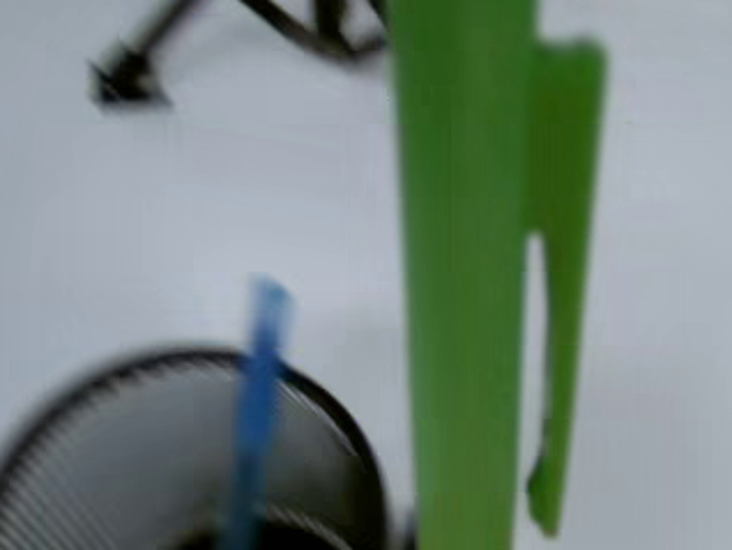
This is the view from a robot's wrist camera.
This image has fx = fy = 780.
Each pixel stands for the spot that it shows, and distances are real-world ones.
Find the distance between point x=77, y=74 and point x=624, y=502. No need to be exact.
=> 321 mm.
Find the distance between point x=157, y=509 and point x=666, y=380. No need to be exact.
=> 208 mm.
Find the distance between point x=134, y=21 and point x=217, y=83. No need to be exact.
=> 55 mm.
quick q: point x=624, y=502 under 560 mm from the cam? Write 1 for yes and 0 for no.
=> 1
Of point x=157, y=509 and point x=77, y=74, is the latter farther from the camera? Write 1 for yes and 0 for no.
=> 1
Tell me which of point x=666, y=380 and point x=217, y=83 is more distant from the lens.
=> Point x=217, y=83.
Compute the depth of point x=694, y=203 in camera coordinates. No need to be exact.
=> 383 mm.
Where along the depth axis is point x=134, y=21, counting from the camera? No need to be exact.
=> 440 mm.
